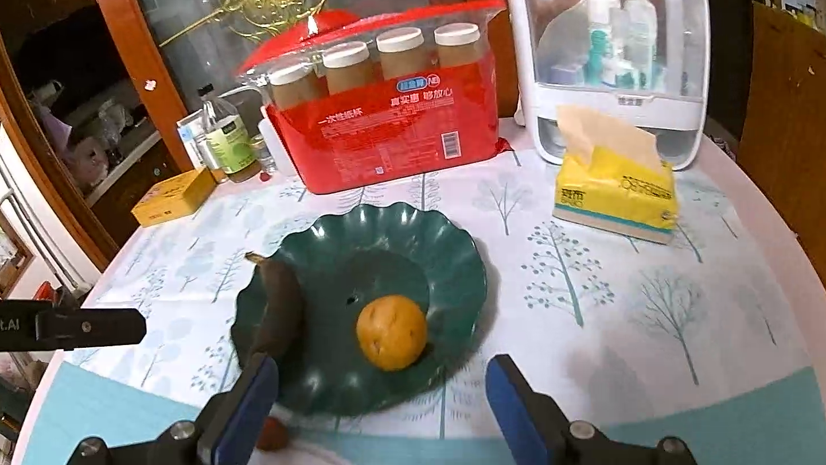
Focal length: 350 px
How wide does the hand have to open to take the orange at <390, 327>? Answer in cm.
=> 5.2
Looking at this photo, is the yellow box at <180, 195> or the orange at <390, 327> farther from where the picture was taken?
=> yellow box
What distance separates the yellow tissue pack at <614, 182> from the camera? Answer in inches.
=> 10.9
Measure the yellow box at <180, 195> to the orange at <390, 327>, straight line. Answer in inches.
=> 20.6
